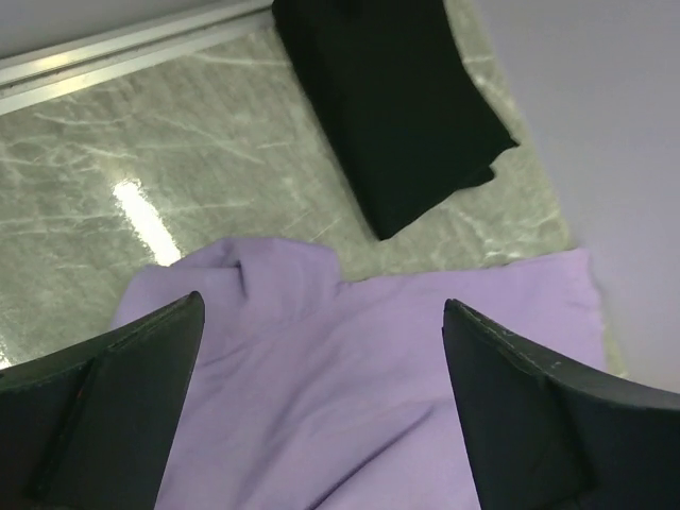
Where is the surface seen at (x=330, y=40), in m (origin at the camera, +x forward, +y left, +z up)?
(0.362, 0.007, 0.190)

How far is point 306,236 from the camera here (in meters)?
0.384

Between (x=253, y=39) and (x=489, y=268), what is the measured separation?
356mm

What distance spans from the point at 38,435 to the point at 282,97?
0.360m

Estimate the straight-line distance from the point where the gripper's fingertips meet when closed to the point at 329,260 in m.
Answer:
0.245

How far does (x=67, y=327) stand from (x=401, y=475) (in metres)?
0.331

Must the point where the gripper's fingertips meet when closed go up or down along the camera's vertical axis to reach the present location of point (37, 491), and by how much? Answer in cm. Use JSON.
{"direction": "down", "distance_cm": 2.3}

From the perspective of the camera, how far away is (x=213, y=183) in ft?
1.134

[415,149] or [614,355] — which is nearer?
[415,149]

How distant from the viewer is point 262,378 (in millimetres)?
354

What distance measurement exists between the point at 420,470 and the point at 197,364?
0.849ft

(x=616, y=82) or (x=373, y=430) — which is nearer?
(x=373, y=430)

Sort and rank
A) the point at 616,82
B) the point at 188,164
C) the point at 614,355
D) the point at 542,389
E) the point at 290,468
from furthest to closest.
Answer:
1. the point at 614,355
2. the point at 616,82
3. the point at 290,468
4. the point at 188,164
5. the point at 542,389

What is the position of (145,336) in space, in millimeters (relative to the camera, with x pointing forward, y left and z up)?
(105, 49, -20)

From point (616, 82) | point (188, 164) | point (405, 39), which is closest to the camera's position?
point (188, 164)

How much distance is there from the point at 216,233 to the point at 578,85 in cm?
44.7

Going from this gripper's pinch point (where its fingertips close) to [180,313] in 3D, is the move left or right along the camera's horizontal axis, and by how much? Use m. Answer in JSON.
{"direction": "left", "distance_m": 0.043}

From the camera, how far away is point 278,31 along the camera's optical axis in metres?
0.378

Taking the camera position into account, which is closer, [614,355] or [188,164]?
[188,164]

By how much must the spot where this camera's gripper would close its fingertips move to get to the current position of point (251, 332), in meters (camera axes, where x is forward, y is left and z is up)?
(0.203, 0.068, -0.045)

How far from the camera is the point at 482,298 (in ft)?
1.610

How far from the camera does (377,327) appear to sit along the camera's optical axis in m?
0.415

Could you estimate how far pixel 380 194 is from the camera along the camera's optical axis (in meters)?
0.388

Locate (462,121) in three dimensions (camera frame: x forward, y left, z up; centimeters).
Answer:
(44.3, -13.3, 14.5)

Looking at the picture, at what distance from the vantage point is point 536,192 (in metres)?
0.554

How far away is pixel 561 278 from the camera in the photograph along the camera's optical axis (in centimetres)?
56.8

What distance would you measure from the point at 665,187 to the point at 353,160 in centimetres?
37.1
